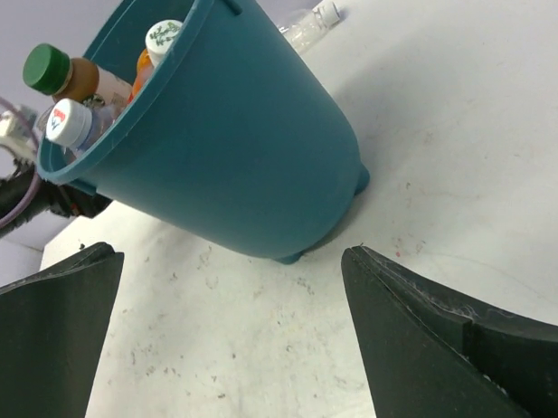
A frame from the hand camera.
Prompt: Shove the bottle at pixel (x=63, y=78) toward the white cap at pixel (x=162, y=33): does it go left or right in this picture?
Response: Right

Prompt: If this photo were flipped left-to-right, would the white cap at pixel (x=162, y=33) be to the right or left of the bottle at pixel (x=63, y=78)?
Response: Left

